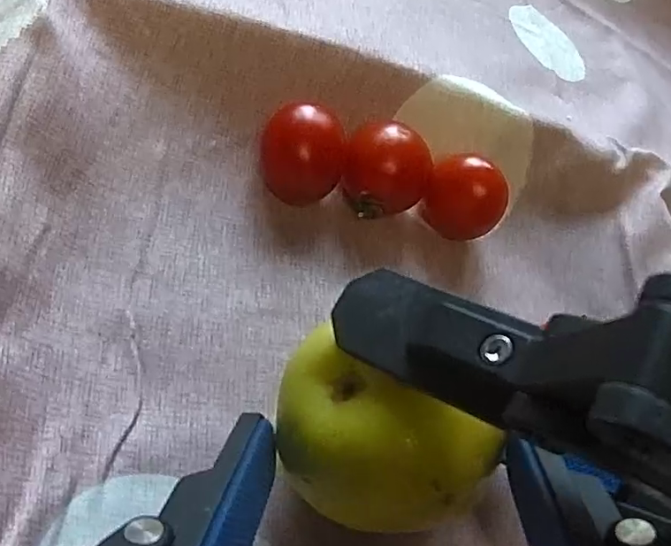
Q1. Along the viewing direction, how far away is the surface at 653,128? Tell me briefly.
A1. Looks like 12.6 inches.

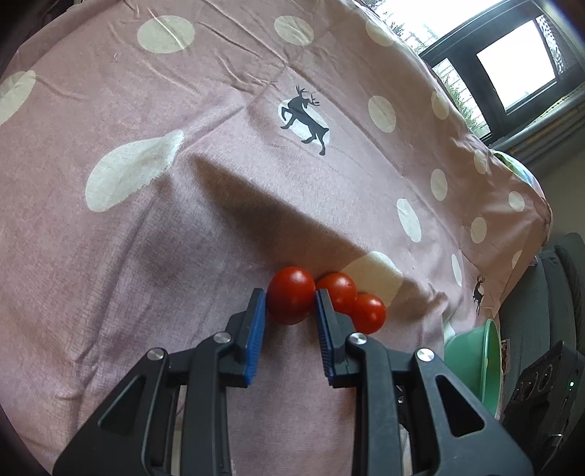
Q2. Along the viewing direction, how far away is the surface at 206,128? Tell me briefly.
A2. Looks like 4.9 inches.

